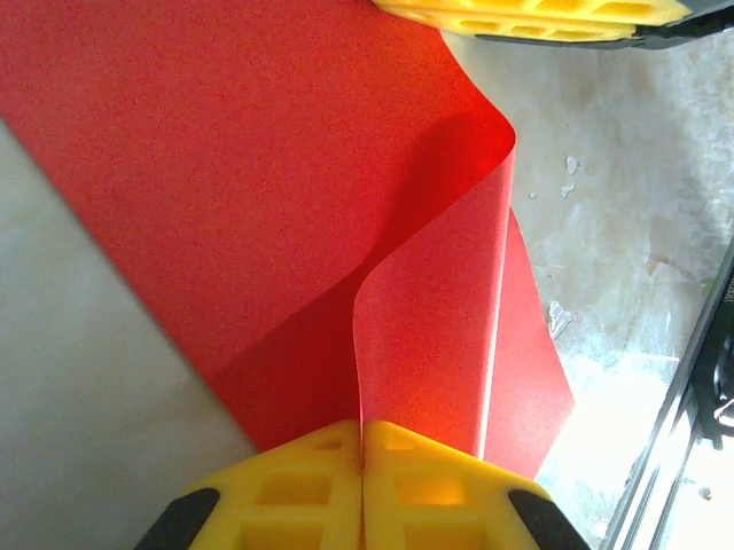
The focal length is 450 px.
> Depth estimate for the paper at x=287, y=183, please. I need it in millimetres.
Roughly 87 millimetres.
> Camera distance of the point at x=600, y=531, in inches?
7.3 inches from the camera.
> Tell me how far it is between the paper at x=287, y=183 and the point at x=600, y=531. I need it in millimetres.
~195 millimetres
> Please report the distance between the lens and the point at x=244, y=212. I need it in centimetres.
About 8.2 centimetres.
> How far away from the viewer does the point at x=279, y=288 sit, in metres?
It's roughly 0.086 metres from the lens.
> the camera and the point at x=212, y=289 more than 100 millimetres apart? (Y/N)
N
